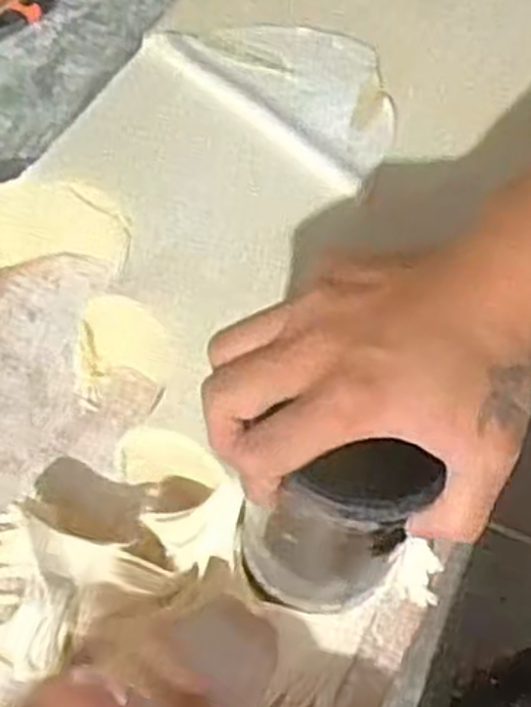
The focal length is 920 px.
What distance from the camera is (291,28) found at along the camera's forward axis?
2.047 feet

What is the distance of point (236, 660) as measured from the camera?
19.65 inches

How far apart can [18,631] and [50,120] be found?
0.380 metres

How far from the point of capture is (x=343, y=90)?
59.5 centimetres

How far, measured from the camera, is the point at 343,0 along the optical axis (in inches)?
25.31

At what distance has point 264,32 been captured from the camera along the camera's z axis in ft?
2.037

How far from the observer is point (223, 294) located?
0.533 m

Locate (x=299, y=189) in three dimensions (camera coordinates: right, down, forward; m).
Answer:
(0.021, -0.101, 0.563)

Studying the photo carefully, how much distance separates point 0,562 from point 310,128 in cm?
32.2

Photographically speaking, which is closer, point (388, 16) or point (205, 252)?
point (205, 252)

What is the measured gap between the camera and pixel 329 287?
0.351 metres

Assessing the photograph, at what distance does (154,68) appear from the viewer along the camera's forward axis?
0.589 m

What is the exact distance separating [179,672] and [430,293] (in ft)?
0.874

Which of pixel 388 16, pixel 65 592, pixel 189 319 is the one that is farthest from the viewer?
pixel 388 16

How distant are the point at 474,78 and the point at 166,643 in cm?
41.8

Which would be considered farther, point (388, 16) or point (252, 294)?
point (388, 16)

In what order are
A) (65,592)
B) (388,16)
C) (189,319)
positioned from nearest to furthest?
(65,592), (189,319), (388,16)

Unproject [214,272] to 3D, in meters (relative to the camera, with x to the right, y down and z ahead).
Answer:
(-0.030, -0.047, 0.539)

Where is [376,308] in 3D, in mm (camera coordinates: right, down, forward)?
(41, -17, 342)

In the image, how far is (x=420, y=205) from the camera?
0.578 meters

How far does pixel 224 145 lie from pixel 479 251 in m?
0.273

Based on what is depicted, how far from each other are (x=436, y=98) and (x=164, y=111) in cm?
18.5

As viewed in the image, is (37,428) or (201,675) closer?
(201,675)
